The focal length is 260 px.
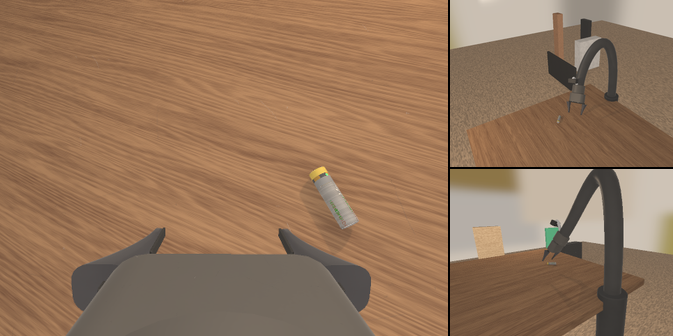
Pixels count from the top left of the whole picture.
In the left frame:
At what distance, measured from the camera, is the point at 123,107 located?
0.30m

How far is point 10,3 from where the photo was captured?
17.09 inches

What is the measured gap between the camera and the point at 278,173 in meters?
0.23

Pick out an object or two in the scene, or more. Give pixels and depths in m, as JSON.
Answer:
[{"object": "battery", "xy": [334, 198], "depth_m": 0.203}]

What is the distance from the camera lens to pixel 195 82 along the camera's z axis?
0.29 m

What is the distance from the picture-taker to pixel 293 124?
25.1 cm

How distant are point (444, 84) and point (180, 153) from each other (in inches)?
10.11

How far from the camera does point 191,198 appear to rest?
23.8cm

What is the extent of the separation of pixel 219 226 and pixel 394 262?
0.441 feet

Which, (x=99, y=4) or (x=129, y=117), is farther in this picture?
(x=99, y=4)

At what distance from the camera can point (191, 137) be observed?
0.27 m

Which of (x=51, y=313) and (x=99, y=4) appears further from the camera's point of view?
(x=99, y=4)

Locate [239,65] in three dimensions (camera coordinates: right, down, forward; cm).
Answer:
(1.7, -11.6, 29.4)

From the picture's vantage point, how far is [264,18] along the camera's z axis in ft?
1.04

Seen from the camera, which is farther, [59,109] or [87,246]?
[59,109]

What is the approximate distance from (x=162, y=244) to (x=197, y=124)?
0.12 metres

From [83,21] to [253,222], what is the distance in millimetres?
381

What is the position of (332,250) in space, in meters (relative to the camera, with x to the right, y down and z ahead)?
(0.084, 0.063, 0.201)
